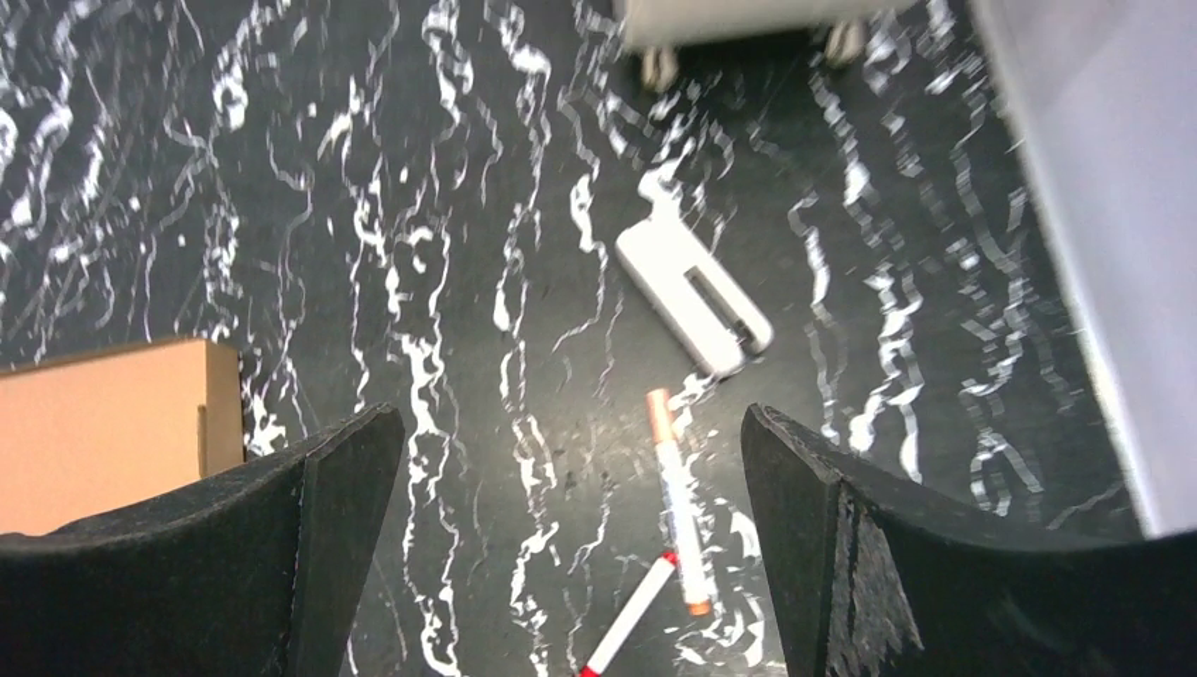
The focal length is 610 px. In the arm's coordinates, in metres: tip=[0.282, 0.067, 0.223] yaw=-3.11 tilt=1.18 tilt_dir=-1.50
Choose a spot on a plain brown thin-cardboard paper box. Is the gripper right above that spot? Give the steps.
Plain brown thin-cardboard paper box: pixel (122, 415)
Spot straight below the gripper: (612, 488)
Offset right in the image ≈ -0.275 m
Offset up in the image ≈ 0.039 m
Image right, in the arm's axes = (cos(yaw), sin(yaw)) = (cos(-3.11), sin(-3.11)) = (-1.000, -0.032)
Image up, in the arm's axes = (-sin(yaw), cos(yaw)) = (0.032, -1.000)
Move = offset right × image right + offset up × image up = -0.275 × (-1.000, -0.032) + 0.039 × (0.032, -1.000) = (0.276, -0.030) m
Target = tip + move = (0.282, 0.067) + (0.276, -0.030) = (0.558, 0.037) m
Length of the move = √(0.276² + (-0.030)²) = 0.278 m
Lined up (within 0.02 m)? 0.278 ≥ 0.02, so no
